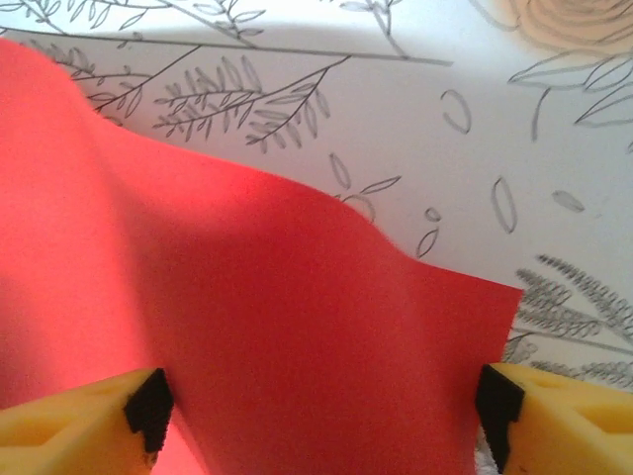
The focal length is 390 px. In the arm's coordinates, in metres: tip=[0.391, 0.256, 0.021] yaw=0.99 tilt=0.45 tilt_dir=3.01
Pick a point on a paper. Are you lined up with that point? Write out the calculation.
Paper: at (247, 297)
Going straight down, the gripper lands at: (328, 376)
Error right in the picture ≈ -0.020 m
Error up in the picture ≈ 0.020 m
Picture right, in the arm's axes = (cos(yaw), sin(yaw)) = (cos(0.99), sin(0.99)) = (0.549, 0.836)
Picture up, in the arm's axes = (-sin(yaw), cos(yaw)) = (-0.836, 0.549)
Move = error right * picture right + error up * picture up = -0.020 * (0.549, 0.836) + 0.020 * (-0.836, 0.549) = (-0.028, -0.006) m
New position = tip + move = (0.391, 0.256) + (-0.028, -0.006) = (0.363, 0.250) m
Distance to move = sqrt((-0.028)^2 + (-0.006)^2) = 0.029 m
Lined up (within 0.02 m)? 0.029 >= 0.02, so no
